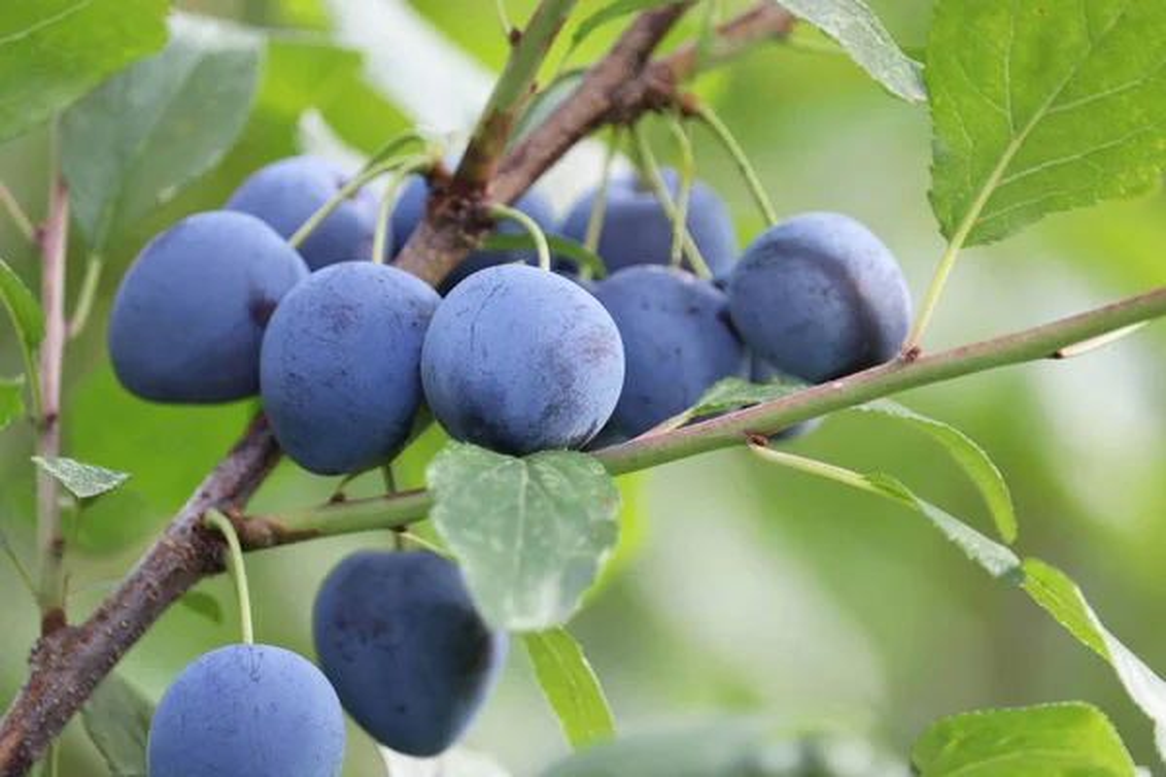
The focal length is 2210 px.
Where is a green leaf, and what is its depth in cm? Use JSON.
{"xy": [158, 125], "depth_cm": 37.5}
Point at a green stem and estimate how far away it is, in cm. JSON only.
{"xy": [665, 197], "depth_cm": 34.9}
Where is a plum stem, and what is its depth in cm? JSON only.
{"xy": [236, 570], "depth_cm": 28.9}
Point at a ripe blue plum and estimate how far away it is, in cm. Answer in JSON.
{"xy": [346, 366], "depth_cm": 29.2}
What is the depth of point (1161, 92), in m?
0.286
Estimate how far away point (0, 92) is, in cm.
32.1
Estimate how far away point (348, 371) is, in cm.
29.2
